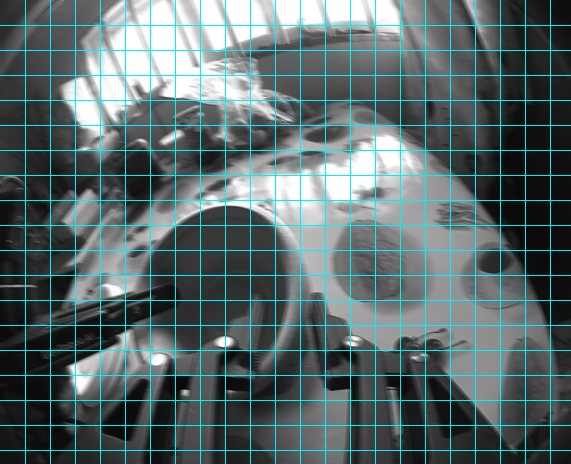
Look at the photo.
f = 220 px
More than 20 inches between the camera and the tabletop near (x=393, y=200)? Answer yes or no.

No.

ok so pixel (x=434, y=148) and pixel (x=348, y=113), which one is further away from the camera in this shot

My answer is pixel (x=348, y=113).

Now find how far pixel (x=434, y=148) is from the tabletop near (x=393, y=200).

About 11.7 inches.

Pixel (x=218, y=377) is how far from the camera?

Roughly 2.4 inches.

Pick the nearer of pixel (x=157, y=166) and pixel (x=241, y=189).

Pixel (x=241, y=189), by the look of it.

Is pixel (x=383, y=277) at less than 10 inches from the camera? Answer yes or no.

Yes.

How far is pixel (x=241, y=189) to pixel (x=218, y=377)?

Around 11.9 inches.

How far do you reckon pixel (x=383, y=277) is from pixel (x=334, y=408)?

Looks like 4.4 inches.

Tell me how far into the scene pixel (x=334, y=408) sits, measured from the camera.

Roughly 4.5 inches from the viewpoint.

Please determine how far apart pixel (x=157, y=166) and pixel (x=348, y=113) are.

Just about 18.8 inches.

